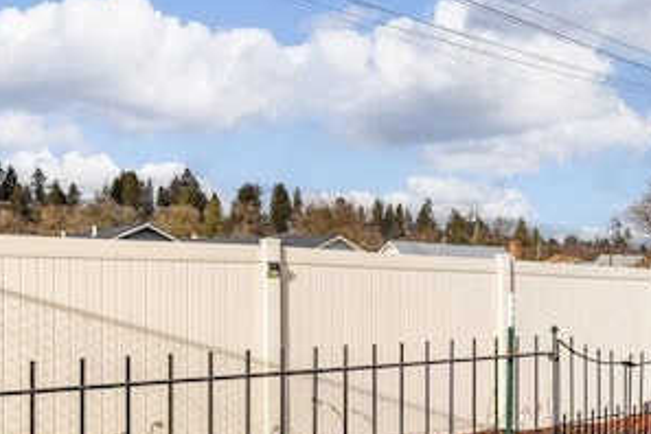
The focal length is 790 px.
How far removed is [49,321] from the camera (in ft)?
18.5

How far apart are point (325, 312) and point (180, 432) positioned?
157 cm

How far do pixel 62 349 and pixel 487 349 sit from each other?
4135 millimetres

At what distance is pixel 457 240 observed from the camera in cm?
5899

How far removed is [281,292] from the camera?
6.60m

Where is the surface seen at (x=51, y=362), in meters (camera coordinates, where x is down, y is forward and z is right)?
(0.99, 5.61, -1.80)

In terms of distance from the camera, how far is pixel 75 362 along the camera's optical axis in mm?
5701

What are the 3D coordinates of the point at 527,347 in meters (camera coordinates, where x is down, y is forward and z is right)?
(1.38, 8.08, 2.13)

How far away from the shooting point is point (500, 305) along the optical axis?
8.00 metres

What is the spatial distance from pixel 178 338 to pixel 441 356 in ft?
9.00

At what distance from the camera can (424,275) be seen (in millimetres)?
7529

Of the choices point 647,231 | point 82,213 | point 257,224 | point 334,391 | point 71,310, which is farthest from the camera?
point 257,224

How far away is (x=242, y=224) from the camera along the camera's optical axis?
58.0m

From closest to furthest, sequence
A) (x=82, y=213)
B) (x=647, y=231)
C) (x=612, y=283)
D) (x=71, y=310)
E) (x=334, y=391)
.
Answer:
(x=71, y=310)
(x=334, y=391)
(x=612, y=283)
(x=647, y=231)
(x=82, y=213)

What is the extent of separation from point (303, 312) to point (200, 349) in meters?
0.94

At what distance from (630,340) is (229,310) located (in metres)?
5.30

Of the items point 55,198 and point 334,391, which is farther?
point 55,198

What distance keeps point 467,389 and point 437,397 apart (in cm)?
52

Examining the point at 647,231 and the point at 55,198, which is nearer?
the point at 647,231

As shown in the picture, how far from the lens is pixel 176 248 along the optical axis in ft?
20.3

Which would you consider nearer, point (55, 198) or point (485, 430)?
point (485, 430)

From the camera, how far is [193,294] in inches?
245

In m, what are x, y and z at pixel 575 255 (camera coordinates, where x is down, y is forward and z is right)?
(2.72, 54.45, 17.81)
